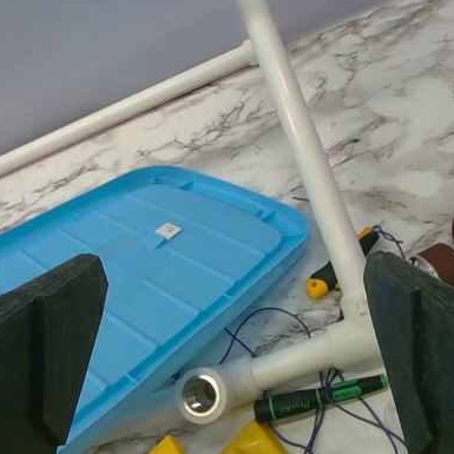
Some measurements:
The side of the image the green pen located at <271, 408> must move toward to reach the blue rectangular lid located at <191, 245> is the left.
Vertical direction of the green pen located at <271, 408> from the blue rectangular lid located at <191, 245> in the frame: down
